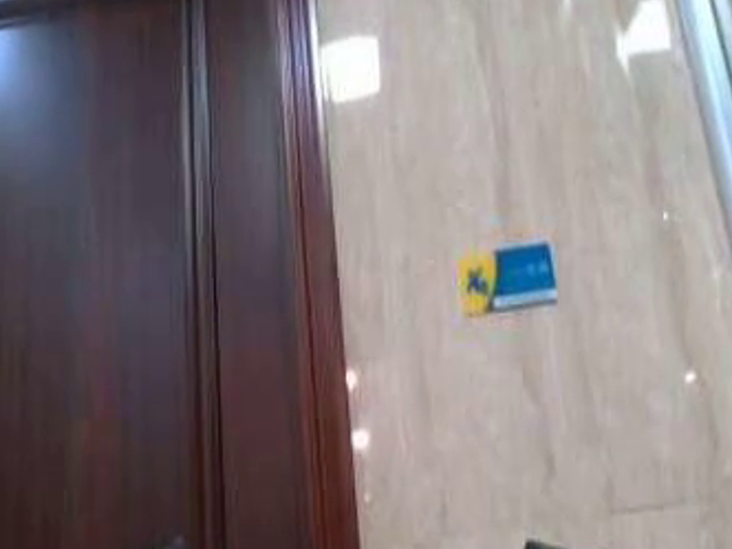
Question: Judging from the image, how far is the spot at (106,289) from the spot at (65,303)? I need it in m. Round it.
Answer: 0.06 metres

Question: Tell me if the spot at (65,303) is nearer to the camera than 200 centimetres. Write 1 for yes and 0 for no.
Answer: 1

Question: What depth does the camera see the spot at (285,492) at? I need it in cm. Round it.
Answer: 94 centimetres

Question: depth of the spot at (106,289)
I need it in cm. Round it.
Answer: 104 centimetres

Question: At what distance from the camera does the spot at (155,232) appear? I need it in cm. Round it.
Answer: 106 centimetres

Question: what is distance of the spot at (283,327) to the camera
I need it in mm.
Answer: 1005 millimetres

